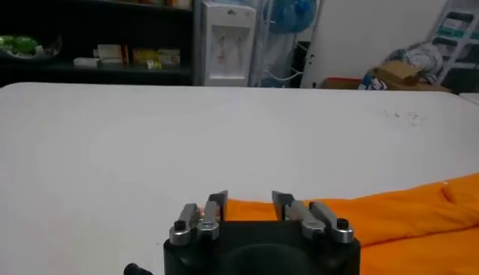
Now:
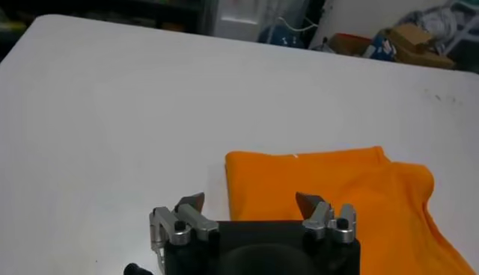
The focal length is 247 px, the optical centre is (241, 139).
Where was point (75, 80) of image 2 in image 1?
[17, 130]
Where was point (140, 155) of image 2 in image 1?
[49, 187]
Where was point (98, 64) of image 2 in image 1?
[45, 116]
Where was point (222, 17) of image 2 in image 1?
[210, 76]
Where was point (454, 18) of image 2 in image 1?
[437, 50]
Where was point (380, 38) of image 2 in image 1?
[369, 77]
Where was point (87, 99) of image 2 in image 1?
[20, 144]
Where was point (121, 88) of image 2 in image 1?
[58, 133]
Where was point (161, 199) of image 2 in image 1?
[53, 225]
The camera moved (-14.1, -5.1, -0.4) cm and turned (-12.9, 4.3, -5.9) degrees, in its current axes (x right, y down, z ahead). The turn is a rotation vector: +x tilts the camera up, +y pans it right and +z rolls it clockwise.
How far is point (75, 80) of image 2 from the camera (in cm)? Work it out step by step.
Match in image 1: (17, 130)
Lens distortion: small
Corrected for the turn = (17, 130) rotated by (12.9, -4.3, 5.9) degrees = (-26, 42)
Shift in x = -26 - 75 = -101 px
Pixels from centre = -26 - 241 = -267 px
Depth = (focal length * move right - pixels from centre * move ahead) / shift = (247 * (-14.1) - (-267) * (-0.4)) / (-101) = (-3482.7 - 106.8) / (-101) = -3589.5 / (-101) = 35.5 cm
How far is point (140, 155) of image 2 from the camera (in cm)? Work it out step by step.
Match in image 1: (49, 187)
Lens distortion: small
Corrected for the turn = (49, 187) rotated by (12.9, -4.3, 5.9) degrees = (18, 110)
Shift in x = 18 - 140 = -122 px
Pixels from centre = 18 - 241 = -223 px
Depth = (focal length * move right - pixels from centre * move ahead) / shift = (247 * (-14.1) - (-223) * (-0.4)) / (-122) = (-3482.7 - 89.2) / (-122) = -3571.9 / (-122) = 29.3 cm
